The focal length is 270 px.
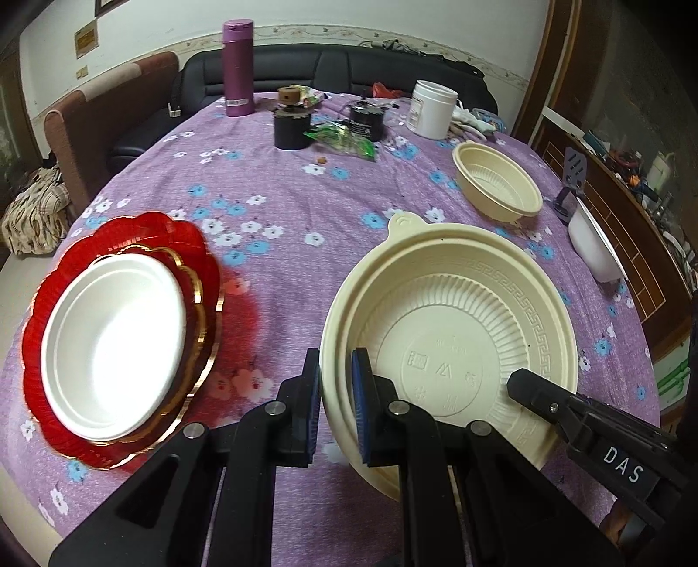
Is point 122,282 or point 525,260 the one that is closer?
point 525,260

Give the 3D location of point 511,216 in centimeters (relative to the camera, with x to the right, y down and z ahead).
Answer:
(21.7, -8.5, 27.4)

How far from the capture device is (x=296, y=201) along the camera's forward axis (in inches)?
10.98

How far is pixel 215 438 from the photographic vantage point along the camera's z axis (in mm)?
69

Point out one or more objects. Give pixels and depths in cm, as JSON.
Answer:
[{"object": "large cream bowl", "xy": [449, 323], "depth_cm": 15.6}, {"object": "purple floral counter", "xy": [279, 210], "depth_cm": 27.1}]

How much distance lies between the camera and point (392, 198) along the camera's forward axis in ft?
0.97

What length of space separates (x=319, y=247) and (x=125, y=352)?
188 millimetres

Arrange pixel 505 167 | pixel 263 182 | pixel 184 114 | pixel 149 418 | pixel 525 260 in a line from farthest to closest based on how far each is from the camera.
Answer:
1. pixel 184 114
2. pixel 505 167
3. pixel 263 182
4. pixel 525 260
5. pixel 149 418

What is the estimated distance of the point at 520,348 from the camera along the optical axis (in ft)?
0.45

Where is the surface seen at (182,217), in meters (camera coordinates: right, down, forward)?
(-0.167, -0.074, 0.253)

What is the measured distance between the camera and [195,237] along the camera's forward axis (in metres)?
0.17

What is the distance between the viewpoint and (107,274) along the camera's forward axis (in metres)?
0.15

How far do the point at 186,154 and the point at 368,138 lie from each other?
291 mm

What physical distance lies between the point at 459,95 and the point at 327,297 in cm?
155.4

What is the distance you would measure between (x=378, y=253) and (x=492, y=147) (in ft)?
1.82

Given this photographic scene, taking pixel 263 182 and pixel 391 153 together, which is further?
pixel 391 153

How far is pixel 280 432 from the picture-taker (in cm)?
7.2

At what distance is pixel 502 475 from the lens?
0.05 m
